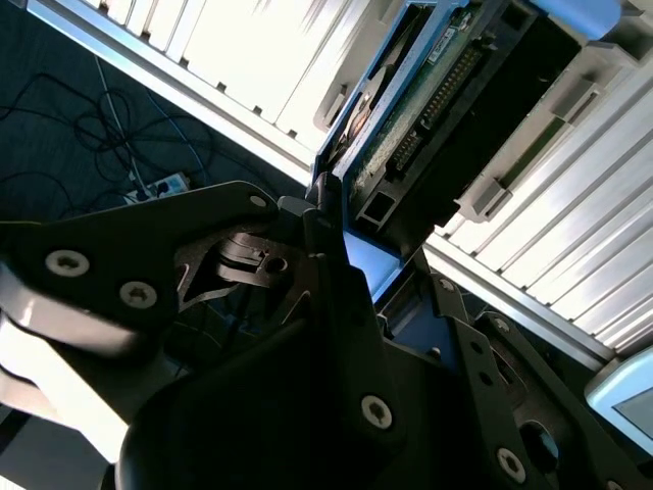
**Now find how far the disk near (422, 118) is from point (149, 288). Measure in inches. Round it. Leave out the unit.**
4

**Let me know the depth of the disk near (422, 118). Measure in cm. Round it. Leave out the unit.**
12

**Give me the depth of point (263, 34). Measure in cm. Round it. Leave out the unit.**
36

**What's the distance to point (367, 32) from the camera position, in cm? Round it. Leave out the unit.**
34

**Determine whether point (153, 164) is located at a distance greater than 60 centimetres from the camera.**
yes

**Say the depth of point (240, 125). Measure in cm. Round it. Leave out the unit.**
40

